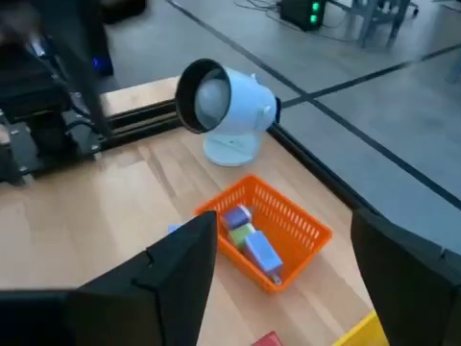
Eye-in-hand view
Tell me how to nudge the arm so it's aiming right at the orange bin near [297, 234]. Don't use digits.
Right forty-four millimetres; down one hundred eighty-nine millimetres.

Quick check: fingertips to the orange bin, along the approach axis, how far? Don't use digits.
Two hundred ninety-five millimetres.

